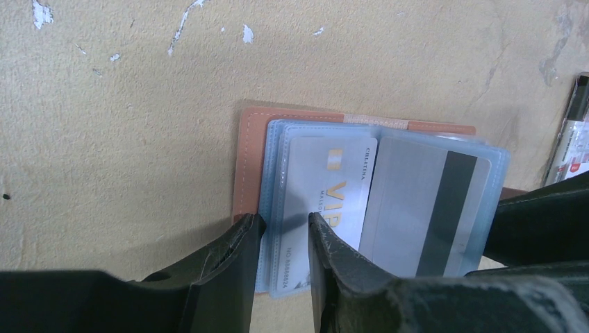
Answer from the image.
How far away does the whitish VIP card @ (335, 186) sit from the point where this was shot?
~6.3 in
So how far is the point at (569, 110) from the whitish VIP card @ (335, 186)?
~10.9 in
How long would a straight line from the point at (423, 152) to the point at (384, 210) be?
~1.6 in
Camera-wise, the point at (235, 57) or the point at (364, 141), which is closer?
The point at (235, 57)
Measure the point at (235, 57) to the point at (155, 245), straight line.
~3.6 in
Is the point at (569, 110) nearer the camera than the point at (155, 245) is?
No
